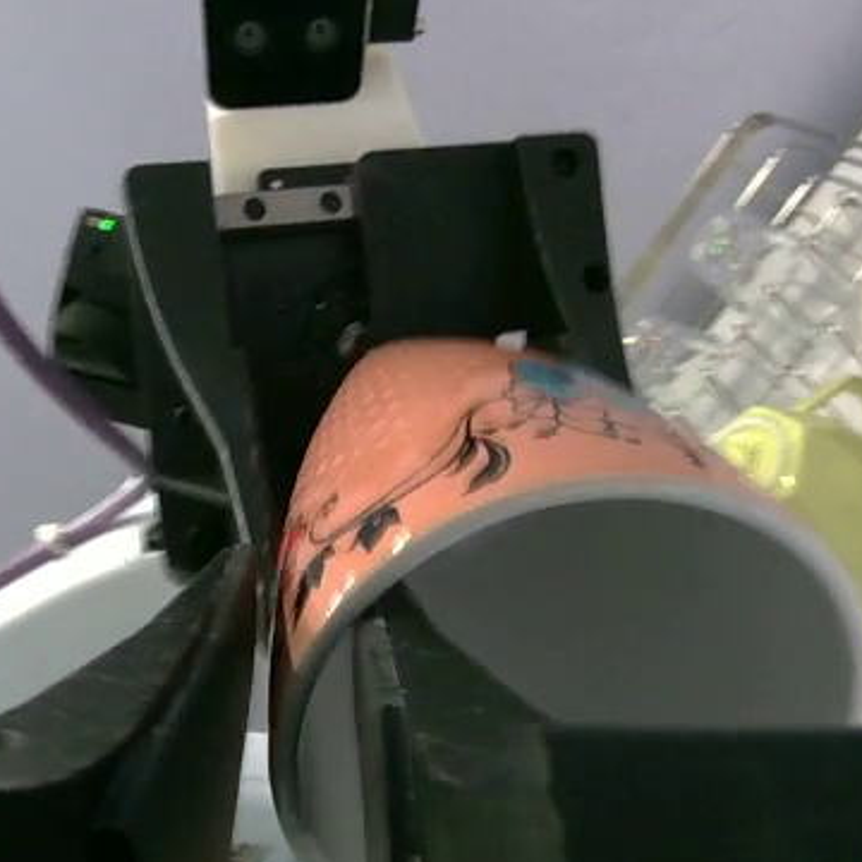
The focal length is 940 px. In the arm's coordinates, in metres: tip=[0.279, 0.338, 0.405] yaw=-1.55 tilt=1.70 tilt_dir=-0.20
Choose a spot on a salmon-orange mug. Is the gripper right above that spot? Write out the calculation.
Salmon-orange mug: pixel (573, 539)
Spot straight below the gripper: right of the image
Gap right in the image ≈ 0.015 m (as if seen from straight overhead; perspective puts the point's pixel left of the landing spot)
Gap up in the image ≈ 0.020 m
Image right, in the arm's axes = (cos(yaw), sin(yaw)) = (cos(-1.55), sin(-1.55)) = (0.021, -1.000)
Image up, in the arm's axes = (-sin(yaw), cos(yaw)) = (1.000, 0.021)
Move = gap right * image right + gap up * image up = 0.015 * (0.021, -1.000) + 0.020 * (1.000, 0.021) = (0.020, -0.015) m
New position = tip + move = (0.279, 0.338) + (0.020, -0.015) = (0.299, 0.323) m
Length of the move = sqrt(0.020^2 + (-0.015)^2) = 0.025 m
Lined up (within 0.02 m)? 0.025 >= 0.02, so no
